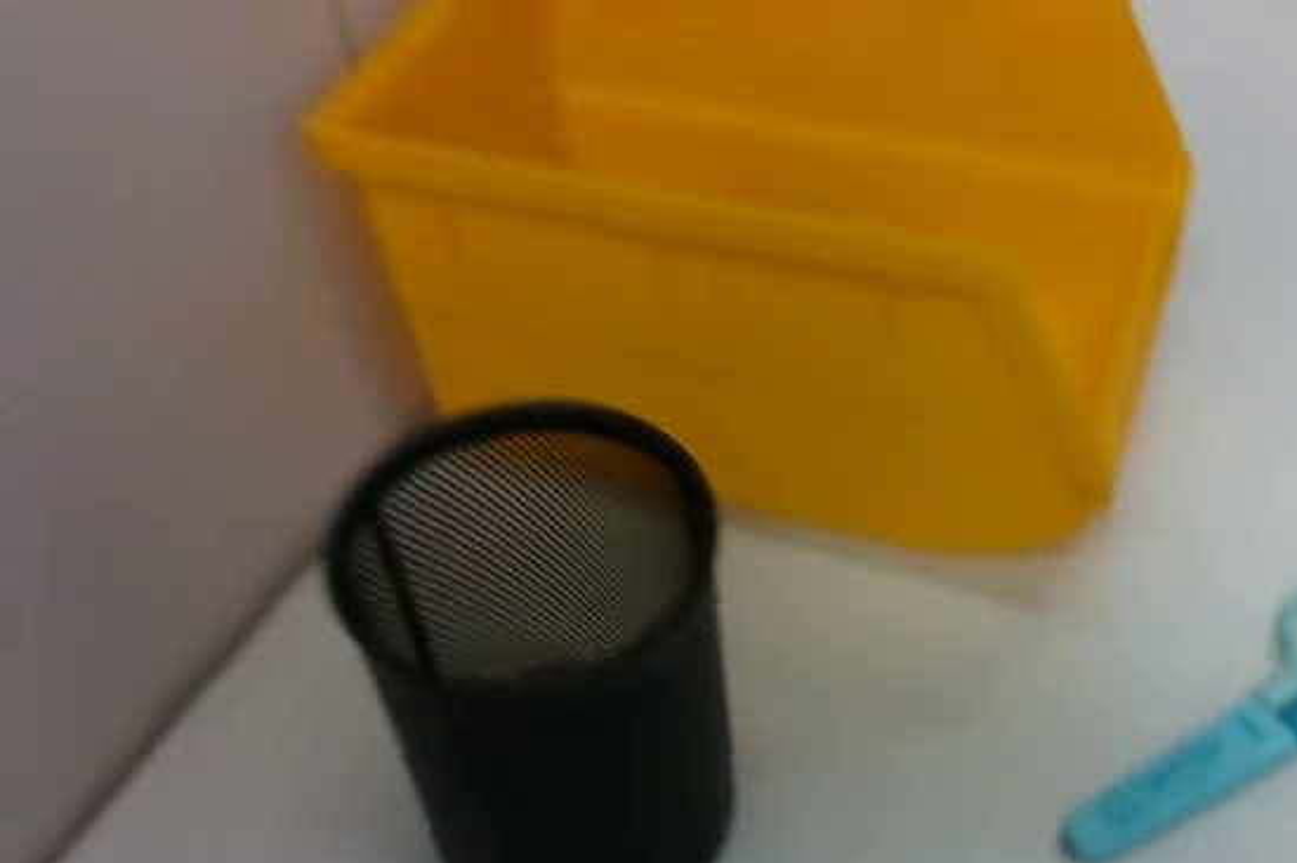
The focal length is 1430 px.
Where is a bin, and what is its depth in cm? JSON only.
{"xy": [779, 262], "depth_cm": 35.8}
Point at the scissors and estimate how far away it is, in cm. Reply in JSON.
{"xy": [1251, 743], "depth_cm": 37.6}
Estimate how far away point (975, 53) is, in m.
0.44
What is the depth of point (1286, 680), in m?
0.39
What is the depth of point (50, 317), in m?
0.33
